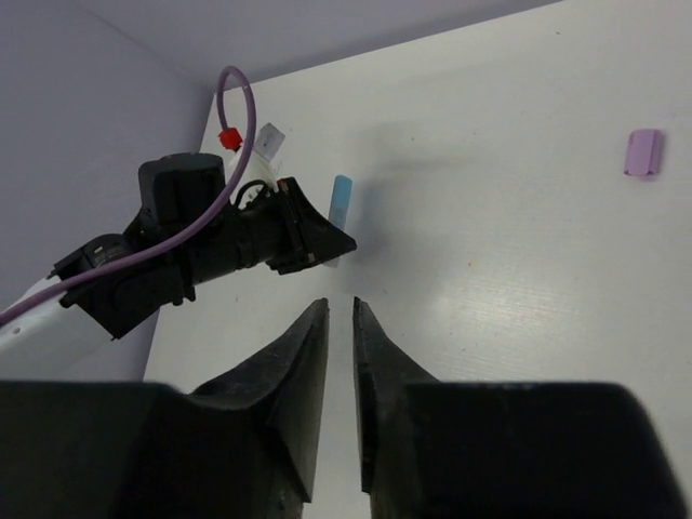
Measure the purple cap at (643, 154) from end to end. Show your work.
Actual size ~ 4.3 cm
Edges: (641, 175), (647, 128)
Apparent size = sqrt((647 - 641)**2 + (175 - 128)**2) = 47 px
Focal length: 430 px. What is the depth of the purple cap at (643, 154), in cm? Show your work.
Depth = focal length * actual size / apparent size = 430 * 4.3 / 47 = 39.3 cm
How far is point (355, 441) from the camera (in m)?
0.488
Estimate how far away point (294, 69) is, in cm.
72.6
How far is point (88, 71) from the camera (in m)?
0.704
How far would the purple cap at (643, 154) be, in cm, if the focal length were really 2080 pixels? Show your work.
Depth = focal length * actual size / apparent size = 2080 * 4.3 / 47 = 190.3 cm
